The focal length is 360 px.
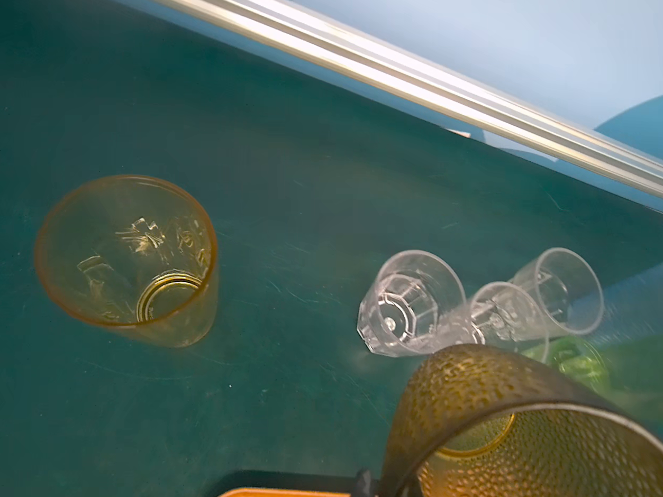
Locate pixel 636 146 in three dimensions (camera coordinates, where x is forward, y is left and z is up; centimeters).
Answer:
(44.4, -41.8, 13.1)

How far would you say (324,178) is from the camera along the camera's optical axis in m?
0.409

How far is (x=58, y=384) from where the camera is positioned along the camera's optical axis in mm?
295

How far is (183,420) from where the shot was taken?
11.77 inches

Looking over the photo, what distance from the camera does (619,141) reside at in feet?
1.454

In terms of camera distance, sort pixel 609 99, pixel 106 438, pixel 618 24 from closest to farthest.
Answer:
pixel 106 438 < pixel 618 24 < pixel 609 99

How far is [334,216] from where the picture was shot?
1.292ft

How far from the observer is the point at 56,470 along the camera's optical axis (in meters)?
0.275

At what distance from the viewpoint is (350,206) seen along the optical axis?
1.321ft

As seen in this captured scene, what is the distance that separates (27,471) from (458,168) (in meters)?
0.490

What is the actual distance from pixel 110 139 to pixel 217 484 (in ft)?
1.005

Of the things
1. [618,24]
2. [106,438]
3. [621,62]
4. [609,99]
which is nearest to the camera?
[106,438]

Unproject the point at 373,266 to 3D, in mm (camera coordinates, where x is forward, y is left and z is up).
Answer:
(381, -48, -20)

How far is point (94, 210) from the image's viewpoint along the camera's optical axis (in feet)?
0.713

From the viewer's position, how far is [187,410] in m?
0.302

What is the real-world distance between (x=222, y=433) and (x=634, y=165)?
0.544 m

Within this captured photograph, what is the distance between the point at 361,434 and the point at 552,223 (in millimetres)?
366

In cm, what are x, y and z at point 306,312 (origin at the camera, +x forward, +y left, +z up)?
(35.0, 2.2, -6.1)

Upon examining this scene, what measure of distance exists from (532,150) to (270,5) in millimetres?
369

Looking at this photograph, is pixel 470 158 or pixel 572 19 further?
pixel 470 158

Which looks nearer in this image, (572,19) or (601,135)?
(572,19)

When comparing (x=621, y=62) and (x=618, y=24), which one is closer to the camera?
(x=618, y=24)

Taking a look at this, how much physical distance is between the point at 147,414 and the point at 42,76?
311 millimetres
